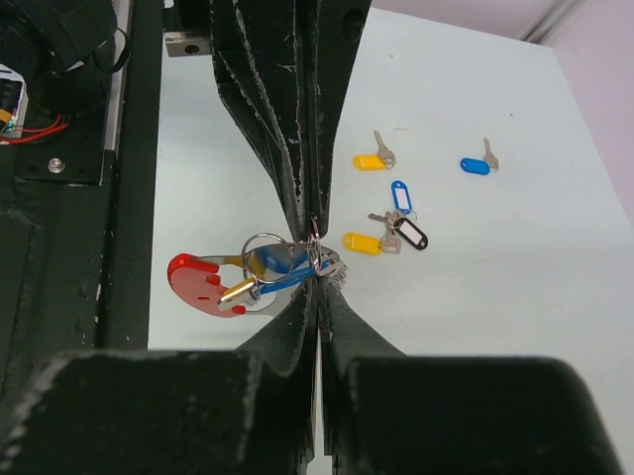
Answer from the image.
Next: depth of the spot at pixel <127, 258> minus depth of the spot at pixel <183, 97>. -8.0cm.
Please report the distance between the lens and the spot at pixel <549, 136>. 62.6cm.
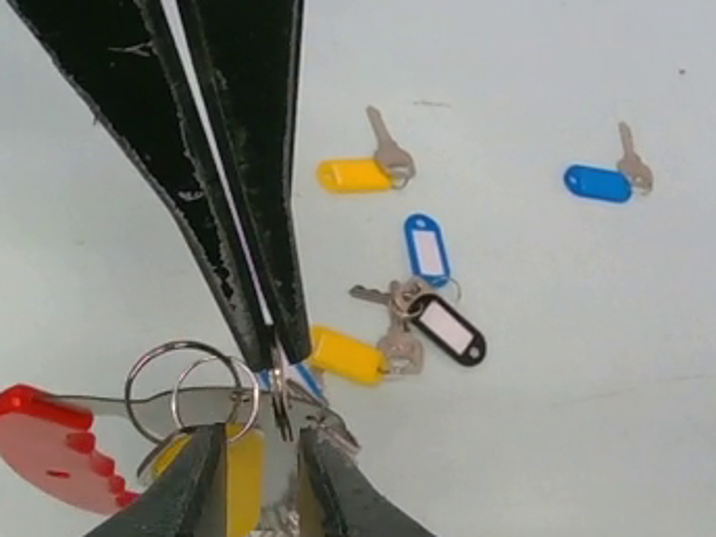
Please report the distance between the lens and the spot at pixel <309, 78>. 50.7cm.
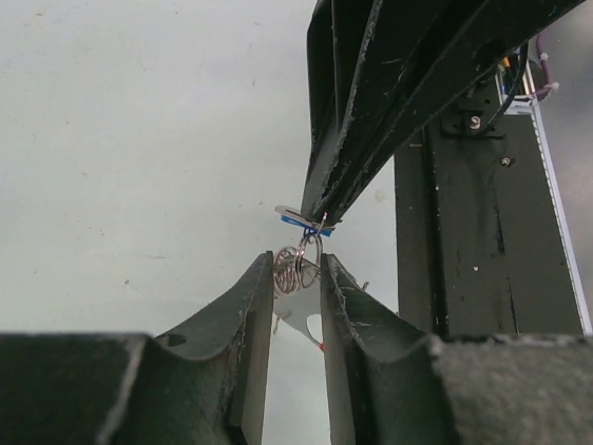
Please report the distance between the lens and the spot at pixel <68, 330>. 35.9cm.
